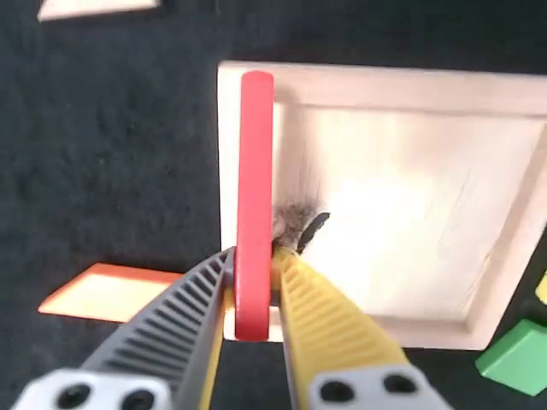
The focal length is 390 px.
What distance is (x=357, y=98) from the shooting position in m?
0.121

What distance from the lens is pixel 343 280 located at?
0.162 meters

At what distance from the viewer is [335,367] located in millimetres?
82

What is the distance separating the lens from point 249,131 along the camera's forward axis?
0.341 feet

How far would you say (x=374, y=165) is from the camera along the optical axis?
135 millimetres

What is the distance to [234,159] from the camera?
0.133 m

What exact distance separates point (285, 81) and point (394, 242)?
0.075 metres

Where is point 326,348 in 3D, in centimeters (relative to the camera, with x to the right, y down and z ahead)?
(1.4, 3.3, 8.7)

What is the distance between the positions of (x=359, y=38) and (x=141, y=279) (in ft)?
0.398

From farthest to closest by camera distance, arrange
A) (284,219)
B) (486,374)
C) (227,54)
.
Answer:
(486,374), (284,219), (227,54)

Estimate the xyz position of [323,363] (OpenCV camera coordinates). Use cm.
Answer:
(1.3, 3.5, 8.3)

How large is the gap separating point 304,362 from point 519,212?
0.105 meters

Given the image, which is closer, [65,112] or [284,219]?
[65,112]

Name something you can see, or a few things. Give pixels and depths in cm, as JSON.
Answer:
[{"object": "tray", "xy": [385, 79], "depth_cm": 11.8}]

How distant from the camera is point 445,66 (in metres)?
0.116

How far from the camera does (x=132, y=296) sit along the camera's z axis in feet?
0.541

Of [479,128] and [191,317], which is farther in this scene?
[479,128]

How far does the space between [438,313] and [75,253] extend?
15.4 cm
